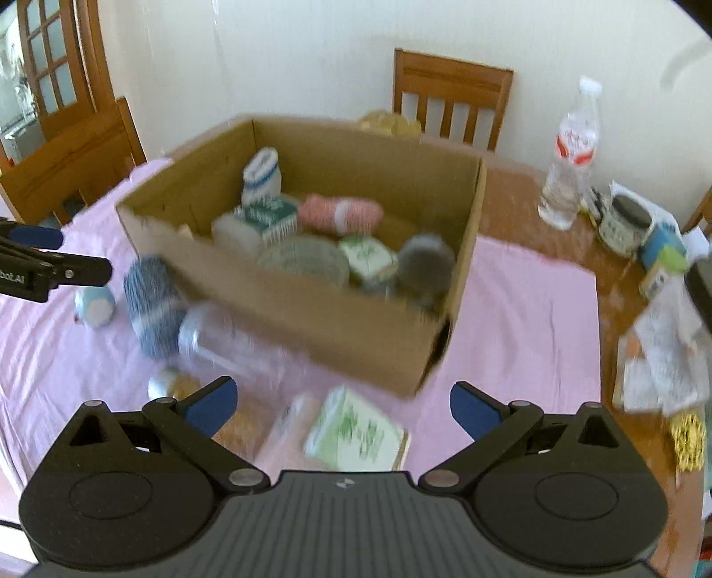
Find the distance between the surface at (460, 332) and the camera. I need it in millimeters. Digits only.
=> 274
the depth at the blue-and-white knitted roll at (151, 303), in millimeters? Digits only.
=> 231
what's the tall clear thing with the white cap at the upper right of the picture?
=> a plastic bottle
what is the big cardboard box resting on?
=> the cardboard box is on a pink cloth spread over the table.
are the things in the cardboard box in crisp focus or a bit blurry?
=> a bit blurry
